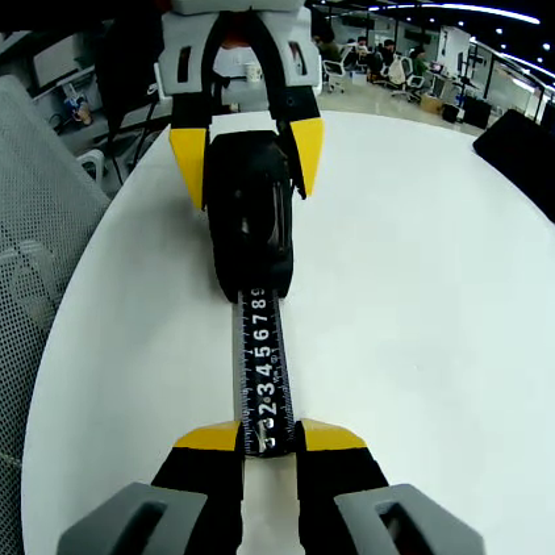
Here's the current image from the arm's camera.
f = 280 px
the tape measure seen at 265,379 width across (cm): 2.2
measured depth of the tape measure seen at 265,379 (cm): 13.2
